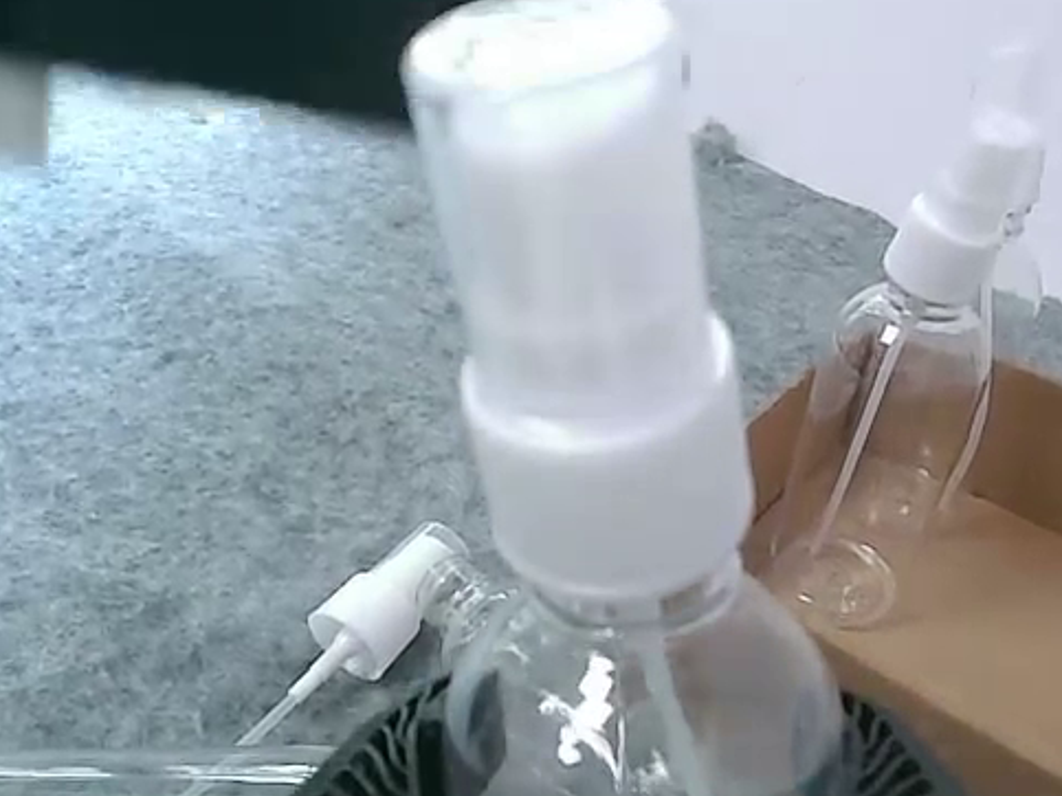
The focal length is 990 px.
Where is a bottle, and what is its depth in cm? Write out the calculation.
Position in the image: (893, 418)
Opposite edges: (832, 341), (987, 384)
Size in pixels = sqrt((987 - 832)^2 + (384 - 341)^2) = 161 px
Actual size: about 4.3 cm
Distance from the camera = focal length * actual size / size in pixels = 990 * 4.3 / 161 = 26.4 cm
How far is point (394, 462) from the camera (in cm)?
31.4
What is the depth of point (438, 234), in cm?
43.7
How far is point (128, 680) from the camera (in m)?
0.24
